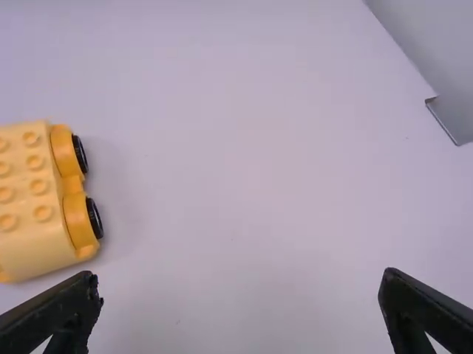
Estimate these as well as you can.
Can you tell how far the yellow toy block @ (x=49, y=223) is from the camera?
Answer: 15.0 cm
